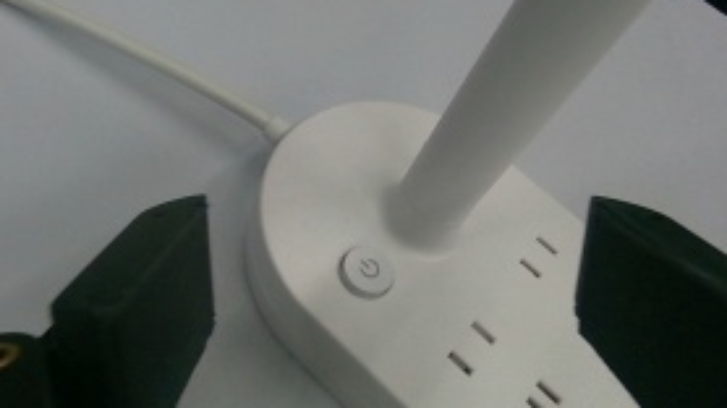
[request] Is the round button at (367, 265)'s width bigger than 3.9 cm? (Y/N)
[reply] N.
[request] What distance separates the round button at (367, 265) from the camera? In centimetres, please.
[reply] 16.3
